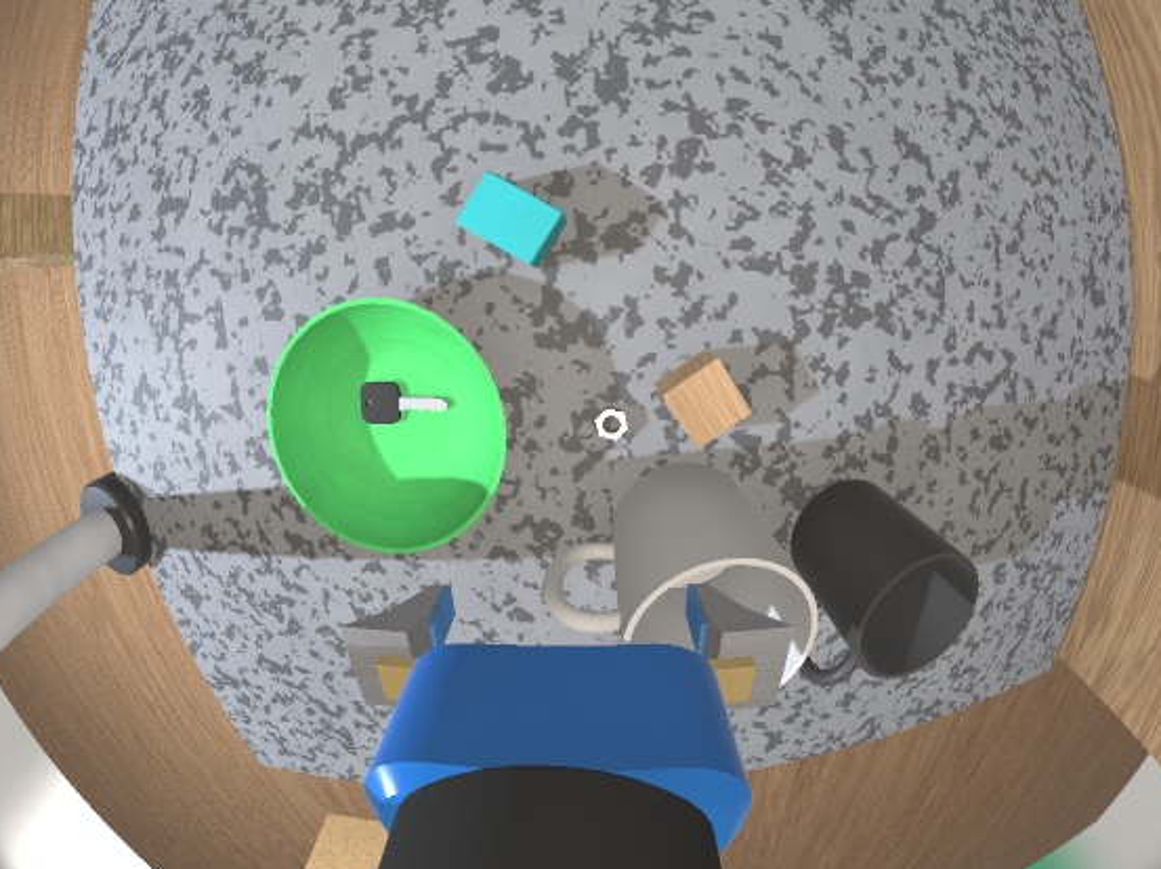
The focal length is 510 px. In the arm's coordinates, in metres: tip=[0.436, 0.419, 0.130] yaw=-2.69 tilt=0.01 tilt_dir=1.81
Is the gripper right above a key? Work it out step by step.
Key: pixel (393, 404)
Going straight down, the gripper lands at: (576, 483)
Gap right in the picture ≈ -0.103 m
Gap up in the picture ≈ 0.052 m
Picture right, in the arm's axes = (cos(yaw), sin(yaw)) = (cos(-2.69), sin(-2.69)) = (-0.900, -0.436)
Picture up, in the arm's axes = (-sin(yaw), cos(yaw)) = (0.436, -0.900)
Move = gap right × picture right + gap up × picture up = -0.103 × (-0.900, -0.436) + 0.052 × (0.436, -0.900) = (0.115, -0.002) m
New position = tip + move = (0.436, 0.419) + (0.115, -0.002) = (0.551, 0.417) m
Length of the move = √(0.115² + (-0.002)²) = 0.115 m
Lined up (within 0.02 m)? 0.115 ≥ 0.02, so no
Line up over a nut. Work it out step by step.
Nut: pixel (616, 431)
Going straight down, the gripper lands at: (576, 483)
Gap right in the picture ≈ 0.023 m
Gap up in the picture ≈ 0.033 m
Picture right, in the arm's axes = (cos(yaw), sin(yaw)) = (cos(-2.69), sin(-2.69)) = (-0.900, -0.436)
Picture up, in the arm's axes = (-sin(yaw), cos(yaw)) = (0.436, -0.900)
Move = gap right × picture right + gap up × picture up = 0.023 × (-0.900, -0.436) + 0.033 × (0.436, -0.900) = (-0.006, -0.040) m
New position = tip + move = (0.436, 0.419) + (-0.006, -0.040) = (0.430, 0.379) m
Length of the move = √((-0.006)² + (-0.040)²) = 0.040 m
Lined up to begin with (within 0.02 m)? 0.040 ≥ 0.02, so no
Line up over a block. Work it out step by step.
Block: pixel (704, 397)
Going straight down, the gripper lands at: (576, 483)
Gap right in the picture ≈ 0.066 m
Gap up in the picture ≈ 0.057 m
Picture right, in the arm's axes = (cos(yaw), sin(yaw)) = (cos(-2.69), sin(-2.69)) = (-0.900, -0.436)
Picture up, in the arm's axes = (-sin(yaw), cos(yaw)) = (0.436, -0.900)
Move = gap right × picture right + gap up × picture up = 0.066 × (-0.900, -0.436) + 0.057 × (0.436, -0.900) = (-0.035, -0.080) m
New position = tip + move = (0.436, 0.419) + (-0.035, -0.080) = (0.401, 0.339) m
Length of the move = √((-0.035)² + (-0.080)²) = 0.087 m
Lined up to begin with (within 0.02 m)? 0.087 ≥ 0.02, so no
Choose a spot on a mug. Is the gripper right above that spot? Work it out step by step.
Mug: pixel (681, 542)
Going straight down, the gripper lands at: (576, 483)
Gap right in the picture ≈ 0.046 m
Gap up in the picture ≈ 0.008 m, ignoring height (the point only appears below the landing spot because of the viewpoint)
Picture right, in the arm's axes = (cos(yaw), sin(yaw)) = (cos(-2.69), sin(-2.69)) = (-0.900, -0.436)
Picture up, in the arm's axes = (-sin(yaw), cos(yaw)) = (0.436, -0.900)
Move = gap right × picture right + gap up × picture up = 0.046 × (-0.900, -0.436) + 0.008 × (0.436, -0.900) = (-0.038, -0.027) m
New position = tip + move = (0.436, 0.419) + (-0.038, -0.027) = (0.398, 0.392) m
Length of the move = √((-0.038)² + (-0.027)²) = 0.047 m
Lined up (within 0.02 m)? 0.047 ≥ 0.02, so no
